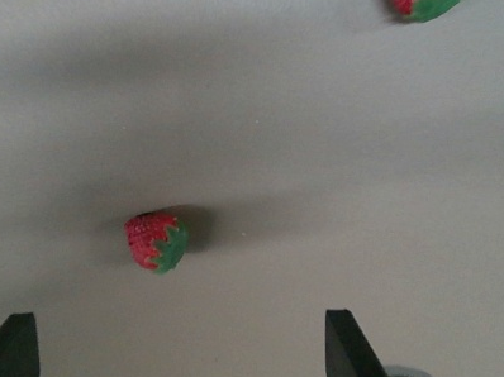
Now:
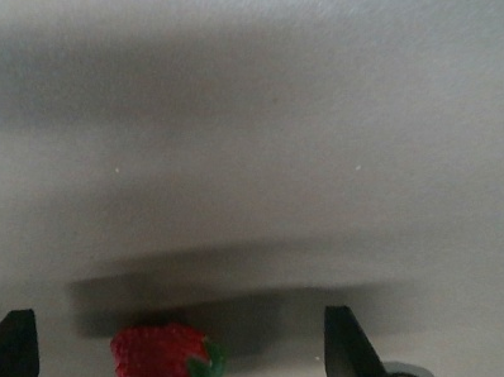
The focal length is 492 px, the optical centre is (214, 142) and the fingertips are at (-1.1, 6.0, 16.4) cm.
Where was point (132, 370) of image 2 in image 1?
[136, 234]
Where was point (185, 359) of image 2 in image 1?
[165, 228]
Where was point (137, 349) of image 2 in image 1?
[139, 225]
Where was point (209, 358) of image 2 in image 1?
[177, 227]
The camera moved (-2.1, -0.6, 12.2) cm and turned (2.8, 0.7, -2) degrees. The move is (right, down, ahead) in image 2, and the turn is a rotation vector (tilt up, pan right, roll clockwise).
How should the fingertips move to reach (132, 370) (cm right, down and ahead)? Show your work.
Match in image 1: (136, 234)
Lens distortion: small
With the camera's turn undone = (136, 234) rotated by (-2.8, -0.7, 2) degrees = (125, 256)
Disparity in y = 256 - 370 = -114 px
Pixels from centre = 256 - 142 = 114 px
Depth = (focal length * move down - pixels from centre * move ahead) / disparity = (492 * (-0.6) - 114 * 12.2) / (-114) = (-295.2 - 1390.8) / (-114) = -1686 / (-114) = 14.8 cm
Right of the camera = (x - centre x) * depth / focal length = (132 - 214) * 14.8 / 492 = -2.5 cm
Down from the camera = (y - centre y) * depth / focal length = (370 - 142) * 14.8 / 492 = 6.9 cm
Offset = (right, down, depth) - fingertips = (-2.5, 6.9, 14.8) - (-1.1, 6.0, 16.4) = (-1.4, 0.9, -1.6) cm
Between the fingers? yes
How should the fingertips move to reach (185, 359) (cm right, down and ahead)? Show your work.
Match in image 1: (165, 228)
Lens distortion: small
With the camera's turn undone = (165, 228) rotated by (-2.8, -0.7, 2) degrees = (155, 251)
Disparity in y = 251 - 359 = -108 px
Pixels from centre = 251 - 142 = 109 px
Depth = (focal length * move down - pixels from centre * move ahead) / disparity = (492 * (-0.6) - 109 * 12.2) / (-108) = (-295.2 - 1329.8) / (-108) = -1625 / (-108) = 15.0 cm
Right of the camera = (x - centre x) * depth / focal length = (185 - 214) * 15.0 / 492 = -0.9 cm
Down from the camera = (y - centre y) * depth / focal length = (359 - 142) * 15.0 / 492 = 6.6 cm
Offset = (right, down, depth) - fingertips = (-0.9, 6.6, 15.0) - (-1.1, 6.0, 16.4) = (0.2, 0.6, -1.4) cm
Between the fingers? yes
